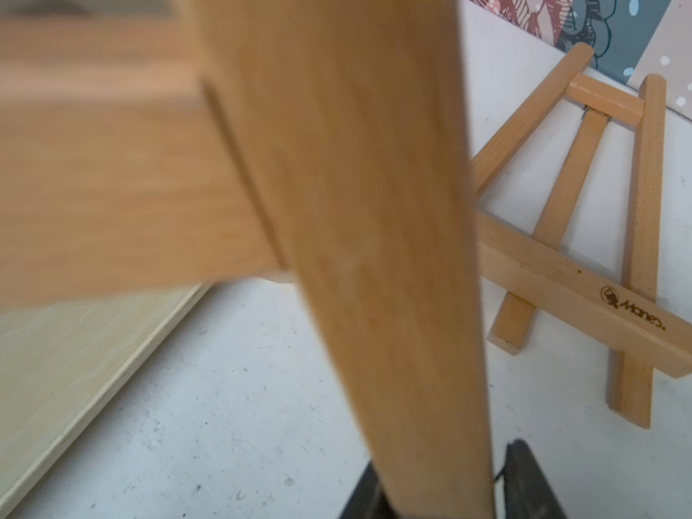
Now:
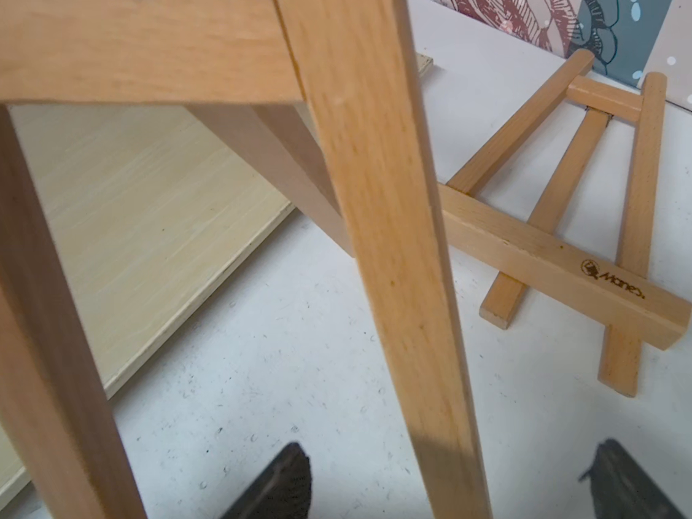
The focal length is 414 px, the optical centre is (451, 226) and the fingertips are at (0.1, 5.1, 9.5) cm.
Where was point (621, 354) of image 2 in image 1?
[634, 382]
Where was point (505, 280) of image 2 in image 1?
[513, 301]
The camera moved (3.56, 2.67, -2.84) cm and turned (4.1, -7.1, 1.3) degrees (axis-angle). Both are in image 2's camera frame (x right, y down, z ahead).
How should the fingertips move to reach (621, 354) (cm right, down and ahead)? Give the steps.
Same point in image 1: (634, 382)
Lens distortion: small
Without the rotation = (634, 382) rotated by (-4.1, 7.1, -1.3) degrees = (711, 424)
Parallax in x = 711 − 621 = 90 px
Pixels from centre = 711 − 451 = 260 px
Depth = (focal length × move right − pixels from centre × move ahead) / parallax = (414 × 3.56 − 260 × (-2.84)) / 90 = (1473.84 − (-738.4)) / 90 = 2212.24 / 90 = 24.6 cm
Right of the camera ≈ 10.1 cm
Down from the camera ≈ 7.1 cm
Offset = (right, down, depth) − fingertips = (10.1, 7.1, 24.6) − (0.1, 5.1, 9.5) = (10.0, 2.0, 15.1) cm
Is that point where the fingertips would close? no
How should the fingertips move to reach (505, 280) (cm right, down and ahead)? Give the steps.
Same point in image 1: (513, 301)
Lens distortion: small
Without the rotation = (513, 301) rotated by (-4.1, 7.1, -1.3) degrees = (570, 333)
Parallax in x = 570 − 505 = 65 px
Pixels from centre = 570 − 451 = 119 px
Depth = (focal length × move right − pixels from centre × move ahead) / parallax = (414 × 3.56 − 119 × (-2.84)) / 65 = (1473.84 − (-337.96)) / 65 = 1811.8 / 65 = 27.9 cm
Right of the camera ≈ 3.6 cm
Down from the camera ≈ 3.4 cm
Offset = (right, down, depth) − fingertips = (3.6, 3.4, 27.9) − (0.1, 5.1, 9.5) = (3.5, -1.7, 18.4) cm
Is that point where the fingertips would close? no
